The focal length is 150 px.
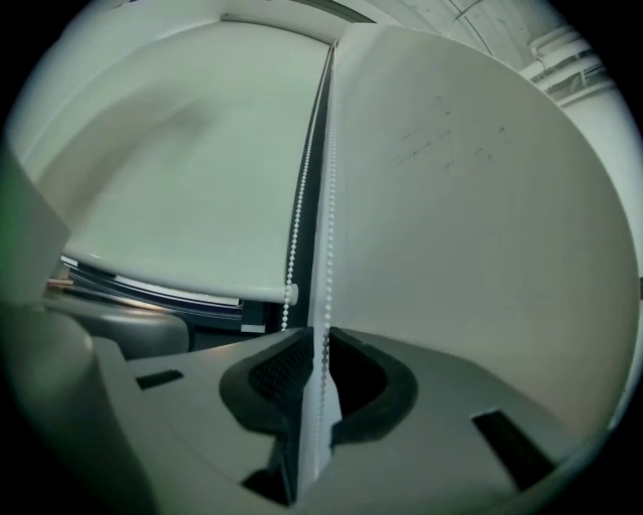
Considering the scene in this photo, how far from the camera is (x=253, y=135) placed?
0.552 feet

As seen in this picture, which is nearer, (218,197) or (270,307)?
(218,197)

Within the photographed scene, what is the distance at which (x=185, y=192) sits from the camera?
0.127 m

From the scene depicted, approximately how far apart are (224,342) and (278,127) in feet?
1.053

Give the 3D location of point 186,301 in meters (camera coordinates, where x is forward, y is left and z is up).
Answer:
(0.168, 0.192, -0.064)

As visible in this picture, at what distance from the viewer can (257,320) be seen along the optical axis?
7.28 inches

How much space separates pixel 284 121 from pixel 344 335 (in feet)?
0.963

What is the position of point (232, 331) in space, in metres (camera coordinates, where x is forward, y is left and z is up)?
(0.172, 0.119, -0.100)

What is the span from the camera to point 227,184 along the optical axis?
14.8 centimetres

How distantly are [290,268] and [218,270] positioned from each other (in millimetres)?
76

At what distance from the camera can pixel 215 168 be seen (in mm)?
143

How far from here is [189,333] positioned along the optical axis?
14.9cm

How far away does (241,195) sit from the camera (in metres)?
0.153

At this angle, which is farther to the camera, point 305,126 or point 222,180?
point 305,126

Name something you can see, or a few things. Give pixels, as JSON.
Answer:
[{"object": "pale roller blind", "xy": [181, 181]}, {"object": "white bead chain", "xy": [329, 251]}]

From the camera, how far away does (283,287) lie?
0.515 feet

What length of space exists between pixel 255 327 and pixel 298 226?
144 millimetres
